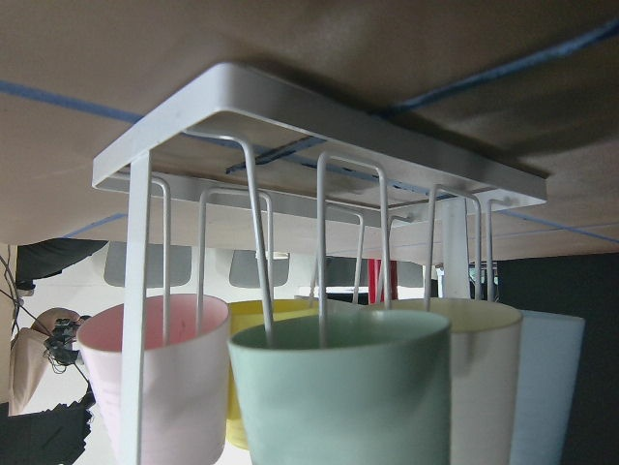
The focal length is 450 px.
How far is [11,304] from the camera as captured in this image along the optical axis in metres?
0.997

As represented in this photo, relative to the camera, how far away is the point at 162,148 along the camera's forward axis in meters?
0.211

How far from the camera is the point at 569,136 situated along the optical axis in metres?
0.199

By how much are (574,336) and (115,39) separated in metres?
0.241

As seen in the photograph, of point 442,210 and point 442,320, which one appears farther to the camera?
point 442,210

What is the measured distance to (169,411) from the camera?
21.1 cm

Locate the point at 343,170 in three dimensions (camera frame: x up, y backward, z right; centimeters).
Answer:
(3.6, -25.0, 1.9)

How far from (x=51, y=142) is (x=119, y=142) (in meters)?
0.034

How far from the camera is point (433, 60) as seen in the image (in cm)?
13.3

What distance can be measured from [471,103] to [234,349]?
119mm

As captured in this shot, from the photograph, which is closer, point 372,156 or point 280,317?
point 372,156

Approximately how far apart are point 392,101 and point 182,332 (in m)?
0.188

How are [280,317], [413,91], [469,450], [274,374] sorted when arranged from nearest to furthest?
[274,374], [413,91], [469,450], [280,317]

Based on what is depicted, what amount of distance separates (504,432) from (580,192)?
0.198m

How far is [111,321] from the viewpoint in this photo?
0.820ft

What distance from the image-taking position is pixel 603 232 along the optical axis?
1.715ft

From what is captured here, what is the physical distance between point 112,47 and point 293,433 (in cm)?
11.8

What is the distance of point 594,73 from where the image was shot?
14.1 centimetres

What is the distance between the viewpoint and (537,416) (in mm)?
226

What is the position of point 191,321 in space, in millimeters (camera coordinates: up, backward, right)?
(-52, -274, -72)

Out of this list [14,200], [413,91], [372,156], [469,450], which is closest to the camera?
[413,91]

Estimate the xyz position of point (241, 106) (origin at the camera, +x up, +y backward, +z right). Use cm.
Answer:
(3.8, -13.2, -2.0)

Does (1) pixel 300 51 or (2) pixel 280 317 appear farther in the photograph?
(2) pixel 280 317
